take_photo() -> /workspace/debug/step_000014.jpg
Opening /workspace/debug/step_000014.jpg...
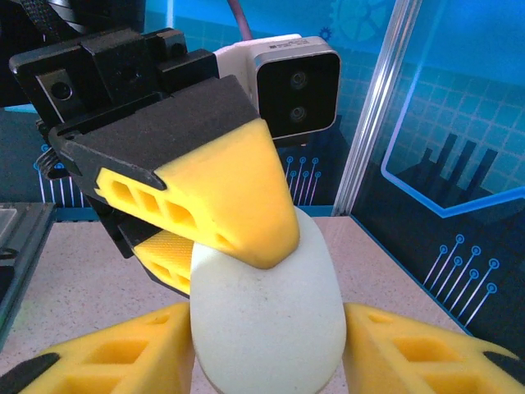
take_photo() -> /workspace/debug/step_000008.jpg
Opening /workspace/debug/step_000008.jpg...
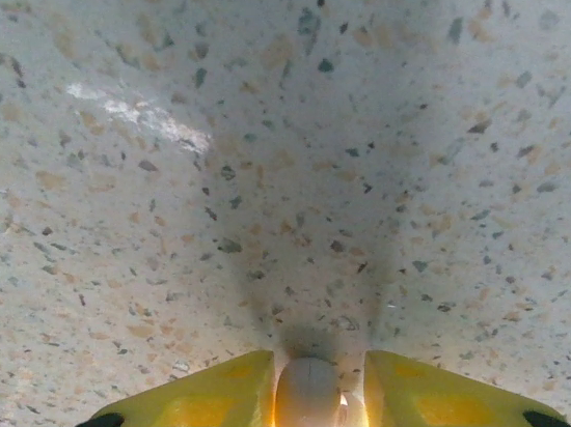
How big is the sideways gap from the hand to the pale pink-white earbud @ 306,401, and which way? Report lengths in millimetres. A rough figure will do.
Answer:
Probably 3 mm to the left.
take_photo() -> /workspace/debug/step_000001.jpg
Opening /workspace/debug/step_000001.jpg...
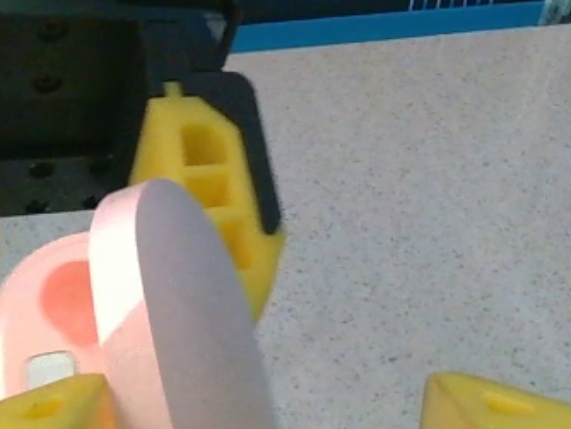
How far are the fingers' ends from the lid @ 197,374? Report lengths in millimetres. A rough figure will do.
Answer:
That's about 11 mm.
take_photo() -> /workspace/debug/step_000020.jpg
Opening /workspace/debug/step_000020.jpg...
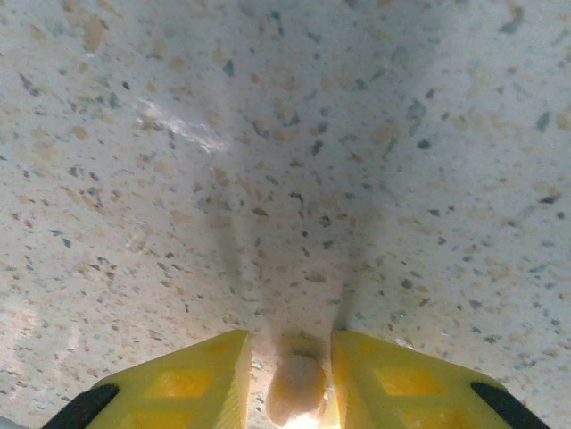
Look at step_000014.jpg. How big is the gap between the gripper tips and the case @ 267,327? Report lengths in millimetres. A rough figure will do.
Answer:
About 14 mm straight-line.
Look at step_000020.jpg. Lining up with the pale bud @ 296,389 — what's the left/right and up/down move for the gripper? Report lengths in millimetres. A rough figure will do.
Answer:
Correction is 1 mm to the right and 7 mm down.
